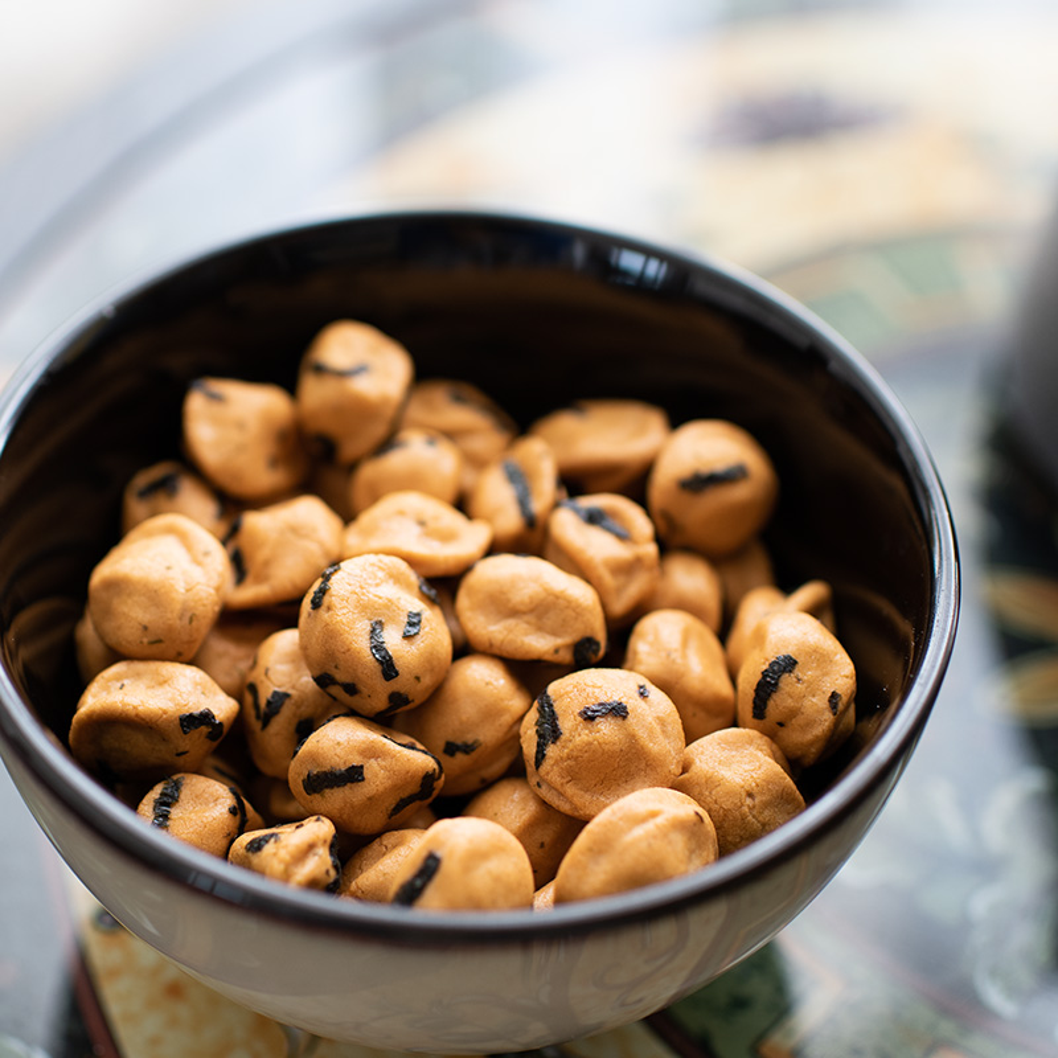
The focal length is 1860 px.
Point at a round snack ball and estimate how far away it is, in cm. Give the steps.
Pixel: (150, 720)
Edge pixels: (70, 734), (238, 705)
Size in the image = sqrt((238 - 70)**2 + (734 - 705)**2) = 170 px
True size ~ 1.9 cm
Distance = focal length * true size / size in the image = 1860 * 1.9 / 170 = 20.8 cm
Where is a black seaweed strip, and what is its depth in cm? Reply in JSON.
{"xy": [545, 728], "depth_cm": 20.3}
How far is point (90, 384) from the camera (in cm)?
22.8
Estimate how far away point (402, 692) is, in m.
0.205
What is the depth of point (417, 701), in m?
0.208
